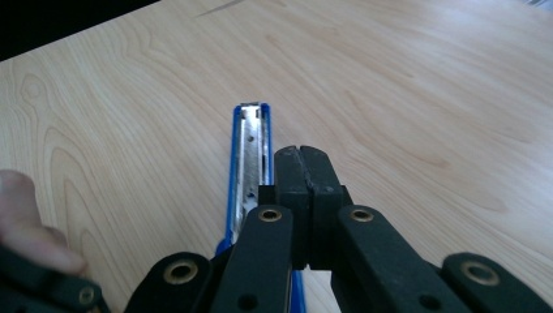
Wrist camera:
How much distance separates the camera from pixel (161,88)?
Roughly 26.6 cm
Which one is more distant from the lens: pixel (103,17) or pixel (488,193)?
Pixel (103,17)
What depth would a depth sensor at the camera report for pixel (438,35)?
Roughly 28.3 cm
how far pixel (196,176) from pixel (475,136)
Roughly 20.9 cm
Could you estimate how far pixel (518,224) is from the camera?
Roughly 17.1 cm
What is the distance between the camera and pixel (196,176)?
Roughly 20.7 cm
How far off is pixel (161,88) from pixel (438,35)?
Roughly 27.8 cm
